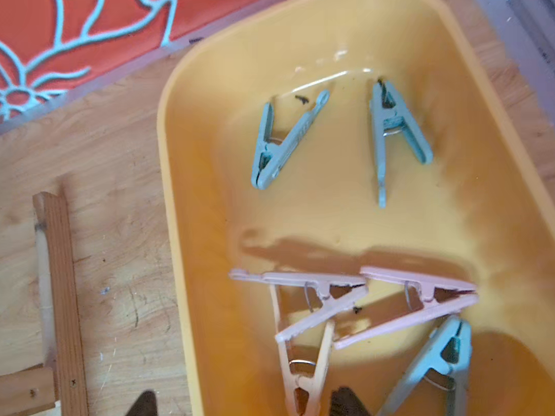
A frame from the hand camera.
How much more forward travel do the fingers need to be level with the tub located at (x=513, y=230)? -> ~75 millimeters
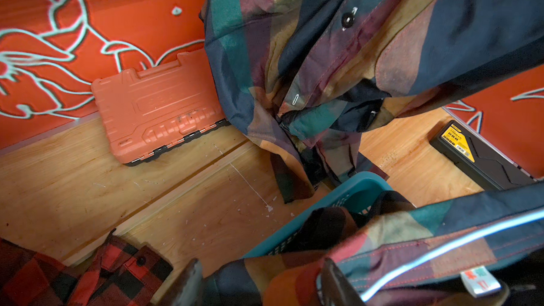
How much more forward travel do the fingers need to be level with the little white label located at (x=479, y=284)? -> ~14 millimeters
